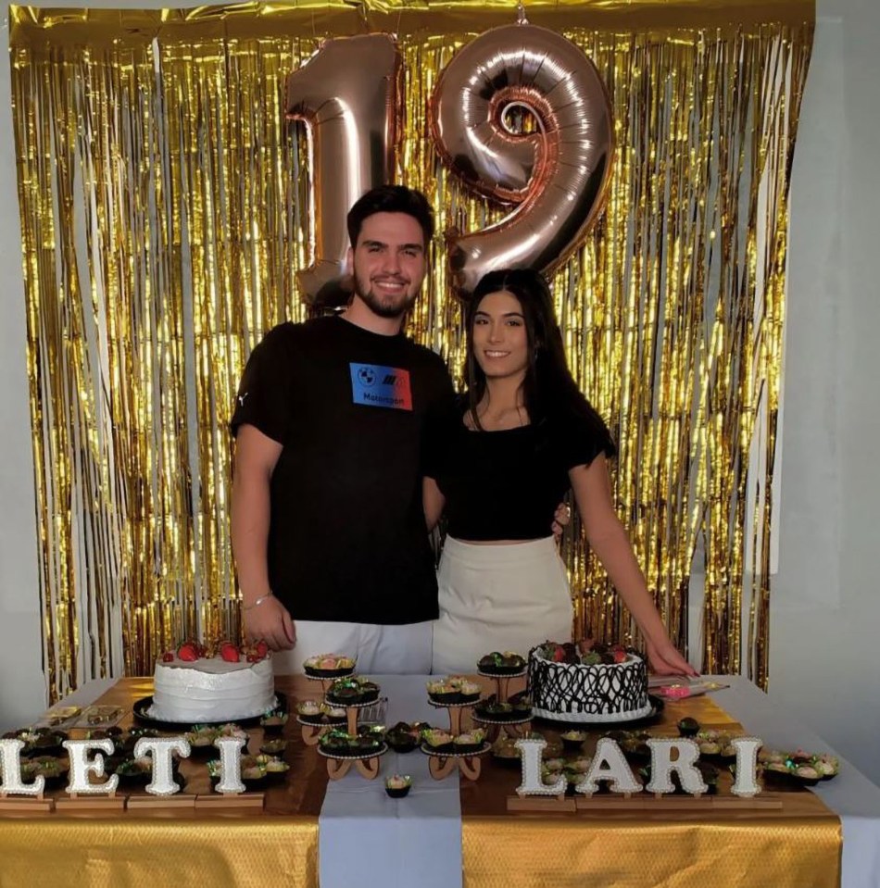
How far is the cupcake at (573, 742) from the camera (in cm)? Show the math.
Opposite edges: (560, 736), (587, 737)
Real size ≈ 3.5 cm
Size in pixels = √((587 − 560)² + (737 − 736)²) = 27 px
Focal length ≈ 930 px
Depth = focal length × real size / size in pixels = 930 × 3.5 / 27 = 120.6 cm
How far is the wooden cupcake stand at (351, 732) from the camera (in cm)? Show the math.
Opposite edges: (340, 677), (340, 778)
Real size ≈ 12.0 cm
Size in pixels = 778 − 677 = 101 px
Depth = focal length × real size / size in pixels = 930 × 12.0 / 101 = 110.5 cm
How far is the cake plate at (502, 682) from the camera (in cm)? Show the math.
Opposite edges: (478, 674), (526, 674)
Real size ≈ 6.8 cm
Size in pixels = 526 − 478 = 48 px
Depth = focal length × real size / size in pixels = 930 × 6.8 / 48 = 131.8 cm
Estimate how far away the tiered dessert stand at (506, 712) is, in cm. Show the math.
Opposite edges: (493, 674), (493, 744)
Real size ≈ 9.4 cm
Size in pixels = 744 − 674 = 70 px
Depth = focal length × real size / size in pixels = 930 × 9.4 / 70 = 124.9 cm
